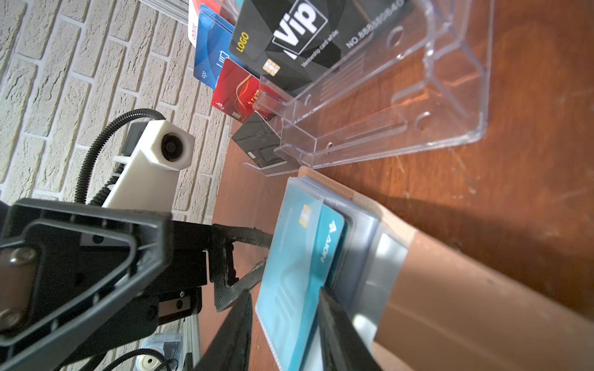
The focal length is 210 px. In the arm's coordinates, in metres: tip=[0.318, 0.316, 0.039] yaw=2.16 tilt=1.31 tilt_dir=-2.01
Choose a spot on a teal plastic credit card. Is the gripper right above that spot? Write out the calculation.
Teal plastic credit card: at (299, 250)
Going straight down, the gripper lands at: (282, 299)
Error right in the picture ~ -0.007 m, after correcting for the viewing angle (in raw pixels, the point is right of the landing spot)
Error up in the picture ~ 0.022 m
Picture right, in the arm's axes = (cos(yaw), sin(yaw)) = (cos(2.16), sin(2.16)) = (-0.556, 0.831)
Picture up, in the arm's axes = (-sin(yaw), cos(yaw)) = (-0.831, -0.556)
Move = error right * picture right + error up * picture up = -0.007 * (-0.556, 0.831) + 0.022 * (-0.831, -0.556) = (-0.014, -0.018) m
New position = tip + move = (0.318, 0.316) + (-0.014, -0.018) = (0.304, 0.298) m
Distance to move = sqrt((-0.014)**2 + (-0.018)**2) = 0.023 m
Lined up (within 0.02 m)? 0.023 >= 0.02, so no
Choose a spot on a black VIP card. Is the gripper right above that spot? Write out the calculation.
Black VIP card: at (289, 31)
Going straight down, the gripper lands at: (282, 299)
Error right in the picture ~ 0.048 m
Error up in the picture ~ 0.108 m
Picture right, in the arm's axes = (cos(yaw), sin(yaw)) = (cos(2.16), sin(2.16)) = (-0.556, 0.831)
Picture up, in the arm's axes = (-sin(yaw), cos(yaw)) = (-0.831, -0.556)
Move = error right * picture right + error up * picture up = 0.048 * (-0.556, 0.831) + 0.108 * (-0.831, -0.556) = (-0.116, -0.020) m
New position = tip + move = (0.318, 0.316) + (-0.116, -0.020) = (0.202, 0.296) m
Distance to move = sqrt((-0.116)**2 + (-0.020)**2) = 0.118 m
Lined up (within 0.02 m)? 0.118 >= 0.02, so no
